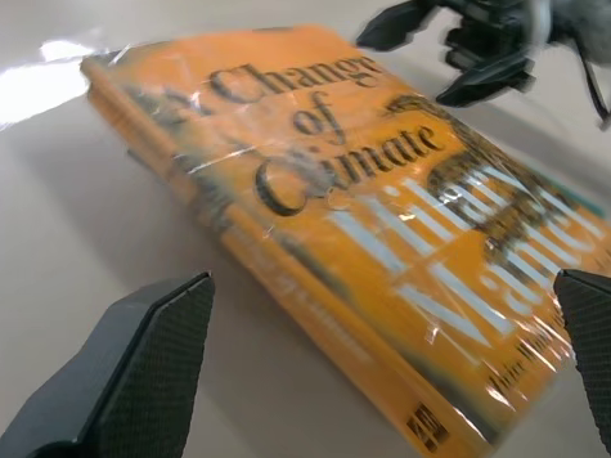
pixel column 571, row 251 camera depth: 21.2 cm.
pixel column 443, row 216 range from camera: 20.8 cm.
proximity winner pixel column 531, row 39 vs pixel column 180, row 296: Pixel column 180, row 296.
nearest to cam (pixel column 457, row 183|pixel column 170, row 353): Pixel column 170, row 353.
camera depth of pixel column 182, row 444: 8.5 cm.
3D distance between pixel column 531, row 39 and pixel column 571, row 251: 18.6 cm.
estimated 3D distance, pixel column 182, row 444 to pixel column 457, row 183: 18.0 cm.
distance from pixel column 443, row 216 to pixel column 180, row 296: 14.6 cm.
